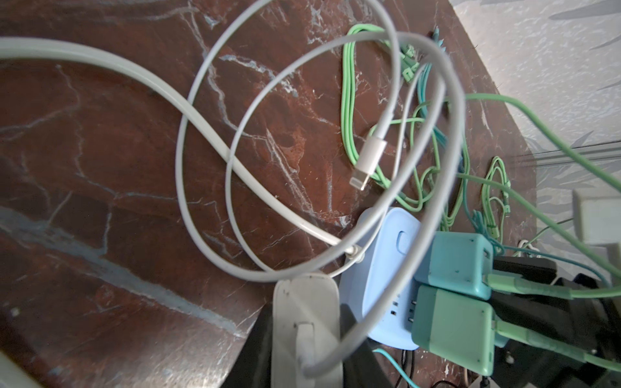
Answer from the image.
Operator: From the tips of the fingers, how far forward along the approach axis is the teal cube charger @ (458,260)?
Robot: 5.9 cm
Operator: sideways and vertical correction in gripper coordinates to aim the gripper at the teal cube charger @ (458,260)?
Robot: 11.0 cm right; 2.5 cm down
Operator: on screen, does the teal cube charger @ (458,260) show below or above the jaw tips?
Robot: above
